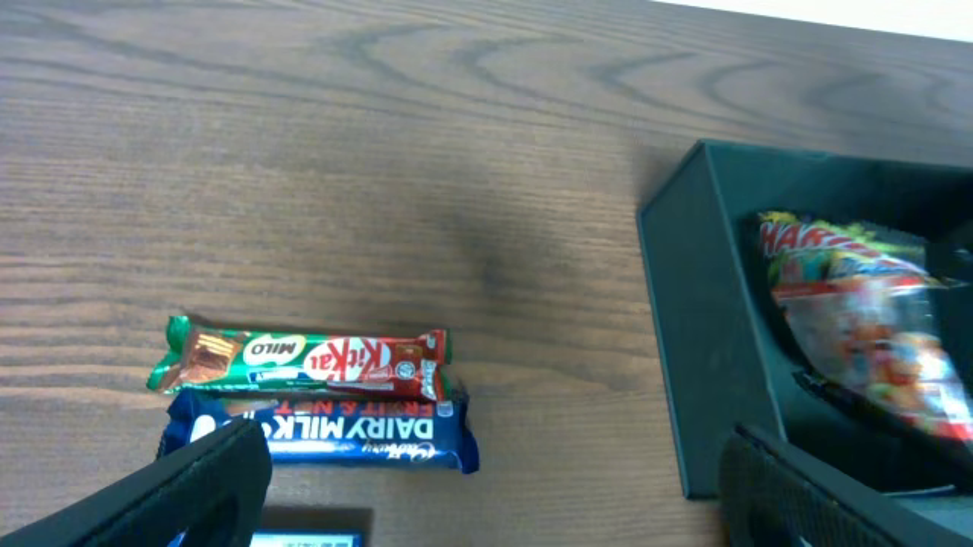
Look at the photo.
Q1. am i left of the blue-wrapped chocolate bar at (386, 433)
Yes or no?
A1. no

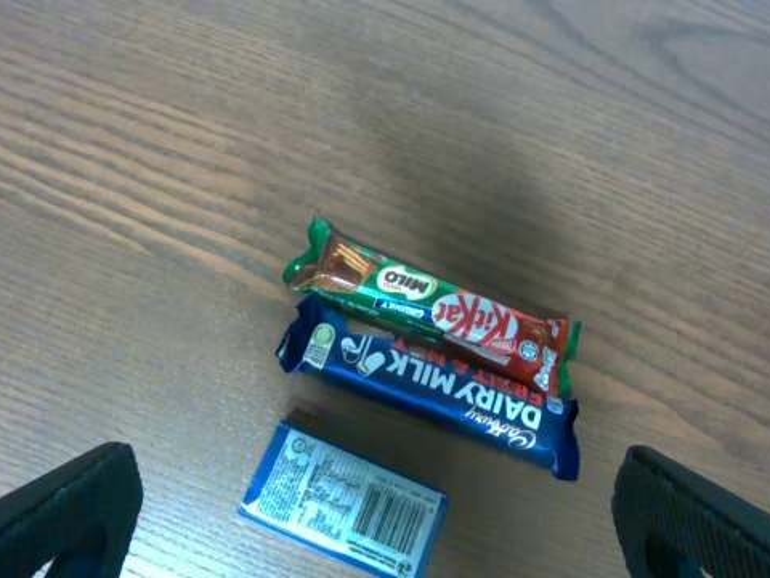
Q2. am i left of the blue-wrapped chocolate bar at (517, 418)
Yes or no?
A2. yes

